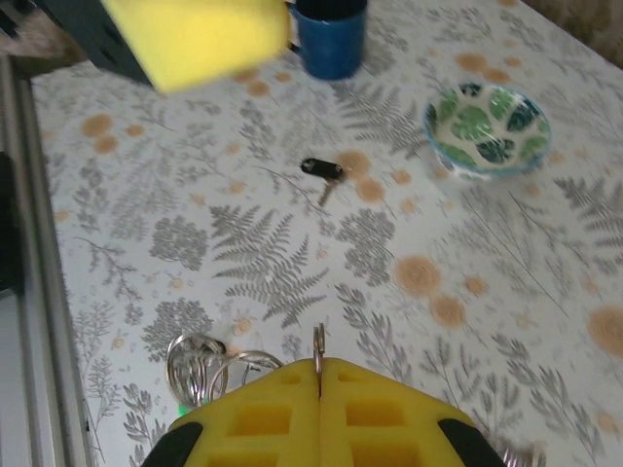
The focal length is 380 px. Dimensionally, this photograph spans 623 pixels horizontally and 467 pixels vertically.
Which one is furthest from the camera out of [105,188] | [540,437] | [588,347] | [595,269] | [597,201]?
[105,188]

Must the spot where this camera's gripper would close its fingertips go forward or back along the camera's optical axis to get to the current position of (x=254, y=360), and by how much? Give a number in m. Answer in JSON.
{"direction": "forward", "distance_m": 0.232}

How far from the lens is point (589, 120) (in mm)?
444

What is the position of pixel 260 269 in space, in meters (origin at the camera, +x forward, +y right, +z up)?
(0.369, -0.052, -0.036)

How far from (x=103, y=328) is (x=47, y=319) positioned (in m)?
0.061

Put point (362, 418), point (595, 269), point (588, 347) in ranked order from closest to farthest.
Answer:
1. point (362, 418)
2. point (588, 347)
3. point (595, 269)

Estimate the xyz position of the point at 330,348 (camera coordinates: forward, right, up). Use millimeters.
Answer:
(329, 14, -100)

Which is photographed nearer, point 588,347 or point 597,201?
point 588,347

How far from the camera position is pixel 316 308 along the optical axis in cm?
34.7

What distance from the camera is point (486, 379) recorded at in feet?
1.015

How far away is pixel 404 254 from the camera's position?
37.0 cm

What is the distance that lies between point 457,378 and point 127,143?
0.443 metres

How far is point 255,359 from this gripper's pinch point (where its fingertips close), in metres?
0.249

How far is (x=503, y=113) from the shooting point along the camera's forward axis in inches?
16.06

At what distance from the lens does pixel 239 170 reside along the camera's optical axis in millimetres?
432

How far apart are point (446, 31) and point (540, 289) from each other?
395mm

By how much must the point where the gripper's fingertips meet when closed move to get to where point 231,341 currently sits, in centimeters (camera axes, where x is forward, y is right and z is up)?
(24.3, -7.5, -6.0)

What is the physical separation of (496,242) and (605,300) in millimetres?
103

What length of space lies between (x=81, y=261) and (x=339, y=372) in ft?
1.274

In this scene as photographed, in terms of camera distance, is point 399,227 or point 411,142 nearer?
point 399,227

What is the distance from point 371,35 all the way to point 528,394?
1.606ft

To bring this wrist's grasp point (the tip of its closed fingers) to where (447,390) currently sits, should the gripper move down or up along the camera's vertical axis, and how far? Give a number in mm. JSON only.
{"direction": "down", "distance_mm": 92}

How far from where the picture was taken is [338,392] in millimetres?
72

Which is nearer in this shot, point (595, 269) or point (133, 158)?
point (595, 269)

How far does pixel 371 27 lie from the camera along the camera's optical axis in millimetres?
555

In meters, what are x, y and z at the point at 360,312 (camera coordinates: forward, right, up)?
(0.343, 0.042, -0.072)

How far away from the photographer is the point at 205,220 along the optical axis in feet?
1.316
